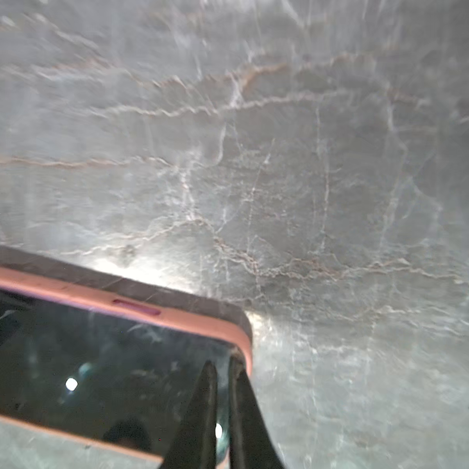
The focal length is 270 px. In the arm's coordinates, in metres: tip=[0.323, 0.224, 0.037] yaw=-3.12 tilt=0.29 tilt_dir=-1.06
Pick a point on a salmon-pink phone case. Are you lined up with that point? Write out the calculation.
Salmon-pink phone case: at (17, 282)
Spot straight below the gripper: (224, 343)
Offset right in the picture ≈ -0.092 m
Offset up in the picture ≈ 0.022 m
Picture right, in the arm's axes = (cos(yaw), sin(yaw)) = (cos(-3.12), sin(-3.12)) = (-1.000, -0.022)
Picture up, in the arm's axes = (-sin(yaw), cos(yaw)) = (0.022, -1.000)
Move = offset right × picture right + offset up × picture up = -0.092 × (-1.000, -0.022) + 0.022 × (0.022, -1.000) = (0.092, -0.020) m
Goal = tip + move = (0.323, 0.224) + (0.092, -0.020) = (0.415, 0.204) m
Distance to move = √(0.092² + (-0.020)²) = 0.094 m
Lined up (within 0.02 m)? 0.094 ≥ 0.02, so no
